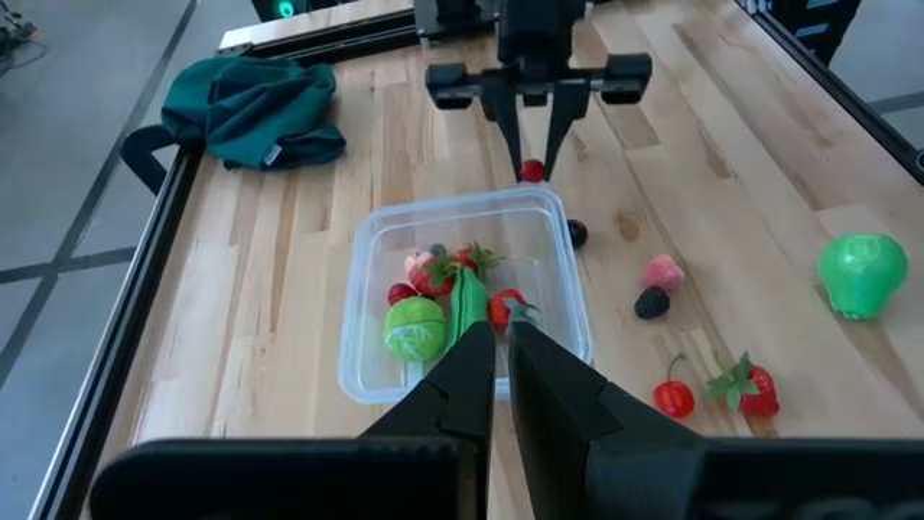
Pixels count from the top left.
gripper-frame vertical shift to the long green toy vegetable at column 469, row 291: 4 inches down
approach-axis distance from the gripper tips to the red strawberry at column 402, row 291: 11 inches
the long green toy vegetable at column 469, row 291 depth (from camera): 16 inches
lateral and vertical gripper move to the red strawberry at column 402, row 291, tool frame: 3 inches to the left, then 4 inches down
